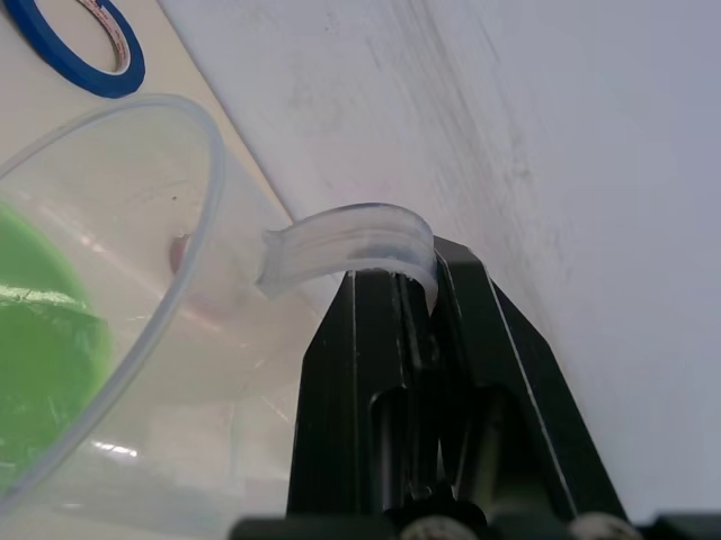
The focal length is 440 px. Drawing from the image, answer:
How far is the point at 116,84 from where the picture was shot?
0.370 m

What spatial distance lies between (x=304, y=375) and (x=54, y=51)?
38.0cm

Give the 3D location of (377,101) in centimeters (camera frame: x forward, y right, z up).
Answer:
(52.2, 2.1, 19.6)

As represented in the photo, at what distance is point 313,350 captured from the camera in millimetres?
64

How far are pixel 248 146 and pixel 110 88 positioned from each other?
213mm

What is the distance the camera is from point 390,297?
6.7 centimetres

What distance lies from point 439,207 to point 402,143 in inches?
3.73

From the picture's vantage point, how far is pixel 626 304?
58.3 centimetres

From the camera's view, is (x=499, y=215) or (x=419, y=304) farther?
(x=499, y=215)

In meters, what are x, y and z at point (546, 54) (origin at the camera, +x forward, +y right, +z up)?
(0.465, 0.199, 0.226)

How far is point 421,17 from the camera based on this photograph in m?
0.477

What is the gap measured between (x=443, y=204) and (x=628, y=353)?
34.5cm

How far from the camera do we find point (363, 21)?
486 millimetres

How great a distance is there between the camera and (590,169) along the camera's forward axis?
51.3 cm

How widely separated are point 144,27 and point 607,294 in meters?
0.641

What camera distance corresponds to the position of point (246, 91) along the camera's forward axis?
53.5 cm

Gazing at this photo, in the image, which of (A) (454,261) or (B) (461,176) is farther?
(B) (461,176)

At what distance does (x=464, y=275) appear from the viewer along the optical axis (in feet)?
0.230

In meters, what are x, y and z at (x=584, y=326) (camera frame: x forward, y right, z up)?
(0.622, 0.318, -0.085)

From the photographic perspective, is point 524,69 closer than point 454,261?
No

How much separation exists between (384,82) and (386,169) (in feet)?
0.334
